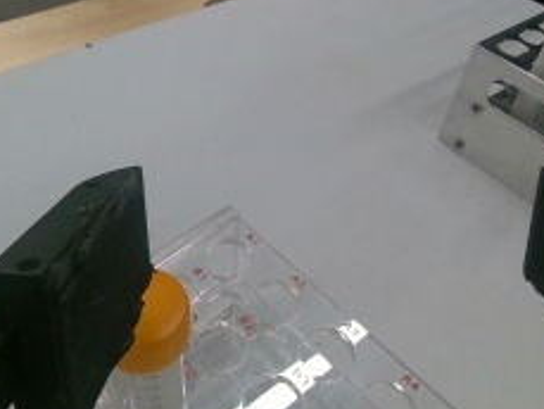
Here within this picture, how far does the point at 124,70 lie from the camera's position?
0.37 m

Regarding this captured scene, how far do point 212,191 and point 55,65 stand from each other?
16.5cm

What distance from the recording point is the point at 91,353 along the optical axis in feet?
0.24

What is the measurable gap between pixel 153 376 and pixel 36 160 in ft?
0.75

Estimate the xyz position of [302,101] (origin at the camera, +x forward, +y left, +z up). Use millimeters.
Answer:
(365, -22, 74)

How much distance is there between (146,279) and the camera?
0.10m

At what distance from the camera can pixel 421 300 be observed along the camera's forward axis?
0.26 m

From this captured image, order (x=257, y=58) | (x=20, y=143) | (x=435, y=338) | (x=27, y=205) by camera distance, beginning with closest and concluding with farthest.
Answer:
(x=435, y=338), (x=27, y=205), (x=20, y=143), (x=257, y=58)

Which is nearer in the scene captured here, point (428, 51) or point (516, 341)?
point (516, 341)

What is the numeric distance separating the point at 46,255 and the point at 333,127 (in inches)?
11.62

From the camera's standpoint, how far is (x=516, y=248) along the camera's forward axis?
0.947ft

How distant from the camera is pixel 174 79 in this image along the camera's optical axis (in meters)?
0.37

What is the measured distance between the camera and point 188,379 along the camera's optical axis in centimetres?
15.7

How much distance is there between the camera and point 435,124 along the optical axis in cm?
35.8

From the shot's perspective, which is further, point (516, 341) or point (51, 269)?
point (516, 341)

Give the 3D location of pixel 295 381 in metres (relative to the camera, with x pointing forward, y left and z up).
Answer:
(0.158, -0.007, -0.054)

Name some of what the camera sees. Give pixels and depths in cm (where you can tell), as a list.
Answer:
- orange-capped tube [153, 343]: 10.6 cm
- clear plastic rack [305, 379]

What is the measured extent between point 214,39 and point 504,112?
227mm
